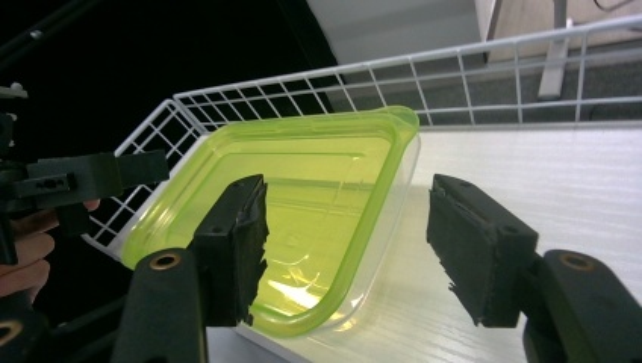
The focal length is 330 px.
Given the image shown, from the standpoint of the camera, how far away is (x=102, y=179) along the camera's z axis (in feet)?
0.669

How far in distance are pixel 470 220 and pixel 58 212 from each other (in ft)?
0.828

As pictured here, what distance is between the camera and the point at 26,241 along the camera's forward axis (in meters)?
0.213

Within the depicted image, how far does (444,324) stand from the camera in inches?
12.50

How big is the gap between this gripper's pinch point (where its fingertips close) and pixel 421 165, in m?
0.371

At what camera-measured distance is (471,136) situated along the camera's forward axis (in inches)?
17.78

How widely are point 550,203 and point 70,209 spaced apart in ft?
1.413

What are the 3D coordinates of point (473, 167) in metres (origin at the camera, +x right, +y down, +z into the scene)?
(0.195, -0.018, 0.420)

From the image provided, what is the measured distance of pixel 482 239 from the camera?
76mm

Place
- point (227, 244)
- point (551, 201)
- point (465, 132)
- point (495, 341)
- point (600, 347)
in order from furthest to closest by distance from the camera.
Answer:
point (465, 132) → point (551, 201) → point (495, 341) → point (227, 244) → point (600, 347)

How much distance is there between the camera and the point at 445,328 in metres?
0.315

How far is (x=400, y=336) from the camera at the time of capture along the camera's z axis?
329 mm

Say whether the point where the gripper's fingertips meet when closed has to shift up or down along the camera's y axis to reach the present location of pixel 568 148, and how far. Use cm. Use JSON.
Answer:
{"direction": "up", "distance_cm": 4.4}

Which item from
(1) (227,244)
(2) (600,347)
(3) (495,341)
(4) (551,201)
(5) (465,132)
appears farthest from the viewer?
(5) (465,132)

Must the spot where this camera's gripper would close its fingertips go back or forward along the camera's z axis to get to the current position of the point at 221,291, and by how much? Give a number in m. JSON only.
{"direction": "back", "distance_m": 0.037}

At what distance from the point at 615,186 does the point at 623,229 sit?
0.164 ft

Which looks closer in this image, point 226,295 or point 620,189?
point 226,295

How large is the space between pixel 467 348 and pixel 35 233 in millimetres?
354

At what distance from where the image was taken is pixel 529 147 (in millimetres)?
401

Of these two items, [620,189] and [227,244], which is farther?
[620,189]

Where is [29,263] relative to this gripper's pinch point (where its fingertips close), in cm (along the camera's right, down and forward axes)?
(-20.1, 4.8, 10.3)

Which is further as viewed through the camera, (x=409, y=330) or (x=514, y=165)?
(x=514, y=165)

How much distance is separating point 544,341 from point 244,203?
7.3 cm

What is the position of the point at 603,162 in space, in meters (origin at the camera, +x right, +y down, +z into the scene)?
(0.304, -0.020, 0.351)

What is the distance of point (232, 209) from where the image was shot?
84 mm

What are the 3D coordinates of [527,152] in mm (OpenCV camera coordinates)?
(252, -35, 398)
